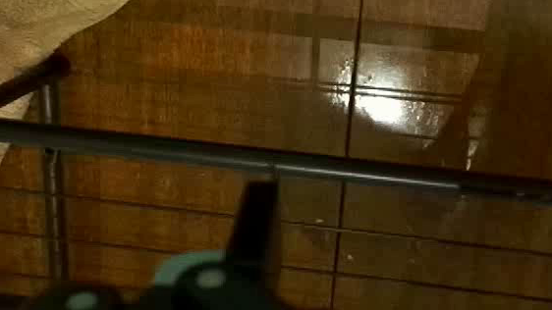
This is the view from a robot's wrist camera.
- Let me know the depth of the point at (x=65, y=64). Use cm.
- 58.0 cm
- Give me the depth of the long dark rail located at (x=377, y=173). Use cm.
- 38.8 cm
- What's the distance to the point at (x=217, y=33) from the camera position? Use cm.
- 54.7 cm
- what's the gap in depth from the point at (x=278, y=158) to the point at (x=3, y=56)
Use cm.
- 17.0 cm
